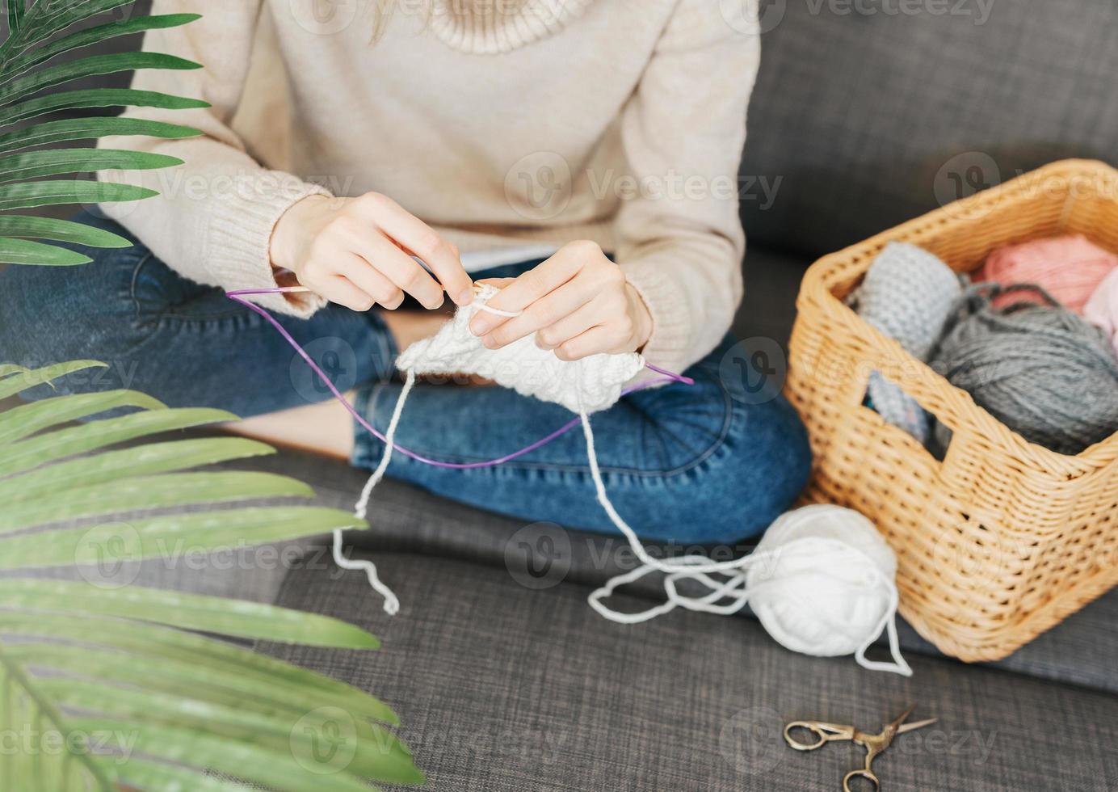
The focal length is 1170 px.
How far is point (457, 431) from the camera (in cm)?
86.8
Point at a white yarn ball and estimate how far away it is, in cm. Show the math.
Location: (823, 581)
Edge pixels: (821, 504), (825, 655)
Size in pixels = √((825 − 821)² + (655 − 504)²) = 151 px
Real size ≈ 10.3 cm
Depth = focal length × real size / size in pixels = 1170 × 10.3 / 151 = 79.8 cm
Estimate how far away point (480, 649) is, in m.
0.790
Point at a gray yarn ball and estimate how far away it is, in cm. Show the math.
Location: (905, 318)
Edge pixels: (900, 427), (909, 244)
Size in pixels = √((909 − 900)² + (427 − 244)²) = 183 px
Real size ≈ 13.5 cm
Depth = focal length × real size / size in pixels = 1170 × 13.5 / 183 = 86.3 cm
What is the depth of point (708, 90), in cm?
81.2
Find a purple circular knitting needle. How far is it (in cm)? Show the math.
Location: (399, 448)
Edge pixels: (224, 293), (691, 384)
Size in pixels = √((691 − 224)² + (384 − 293)²) = 476 px
Real size ≈ 29.7 cm
Depth = focal length × real size / size in pixels = 1170 × 29.7 / 476 = 73.0 cm
